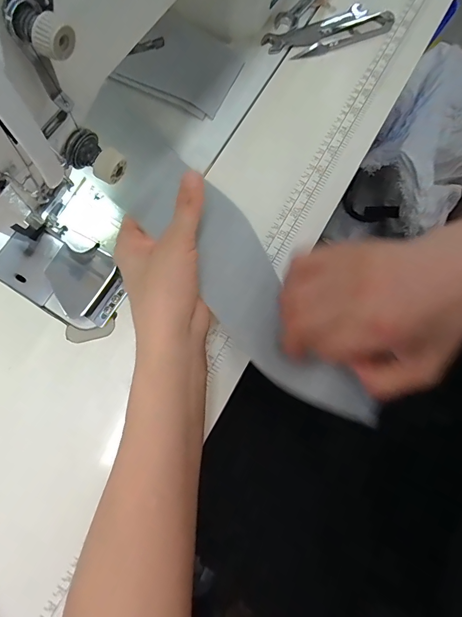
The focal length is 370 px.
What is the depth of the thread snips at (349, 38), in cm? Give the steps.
Endpoints: (293, 57), (394, 23)
Real size: about 11.3 cm
Size in pixels = sqrt((394 - 293)^2 + (57 - 23)^2) = 107 px
Distance = focal length * real size / size in pixels = 370 * 11.3 / 107 = 39.1 cm
